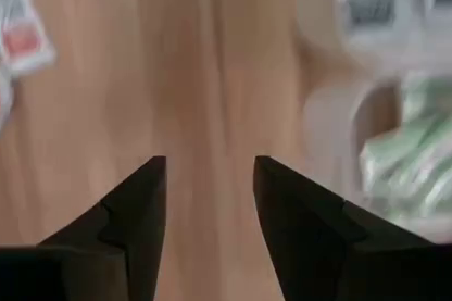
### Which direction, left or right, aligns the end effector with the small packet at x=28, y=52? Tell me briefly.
Left, no doubt.

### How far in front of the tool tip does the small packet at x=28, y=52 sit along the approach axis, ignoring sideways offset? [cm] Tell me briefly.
About 11.5 cm along the axis.

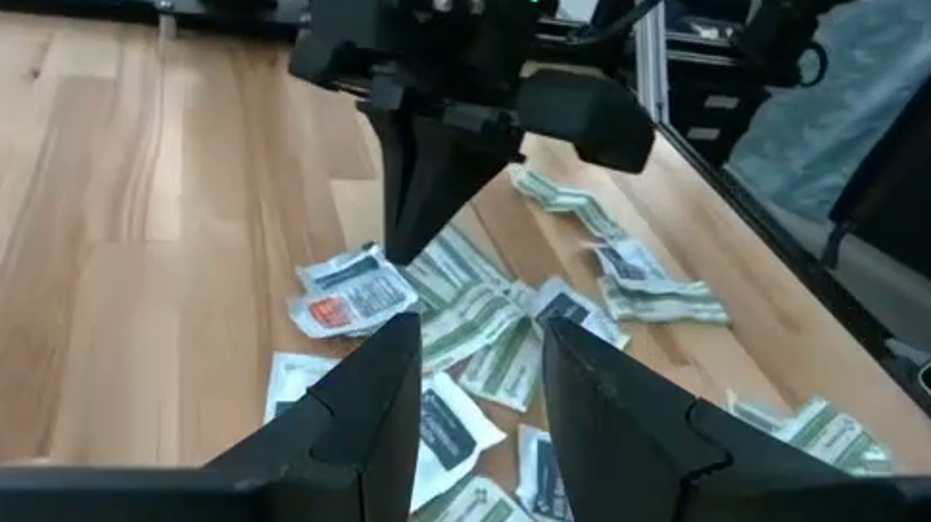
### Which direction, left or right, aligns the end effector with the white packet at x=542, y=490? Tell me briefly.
Right, no doubt.

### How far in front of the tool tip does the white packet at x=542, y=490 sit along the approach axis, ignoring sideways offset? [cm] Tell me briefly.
About 11.4 cm along the axis.

